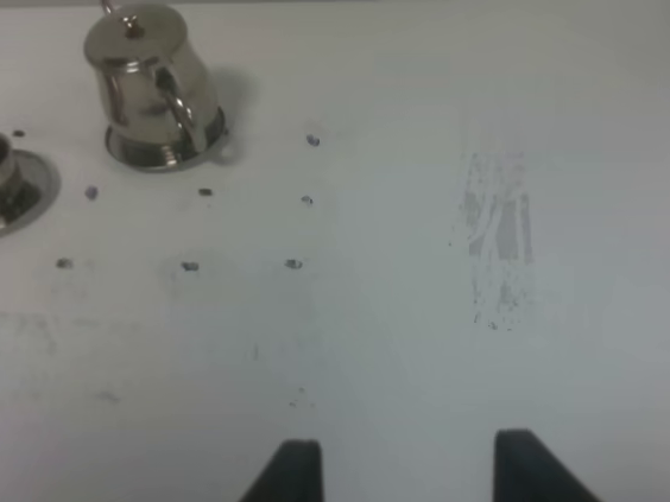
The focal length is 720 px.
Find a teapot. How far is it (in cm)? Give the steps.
Pixel: (147, 96)
Edge pixels: (100, 94), (205, 69)
Apparent size = √((205 - 100)² + (94 - 69)²) = 108 px
True size ≈ 7.7 cm
Distance from the camera = focal length · true size / apparent size = 720 · 7.7 / 108 = 51.3 cm
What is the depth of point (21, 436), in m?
0.415
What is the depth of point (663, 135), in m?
0.547
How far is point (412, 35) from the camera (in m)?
0.648
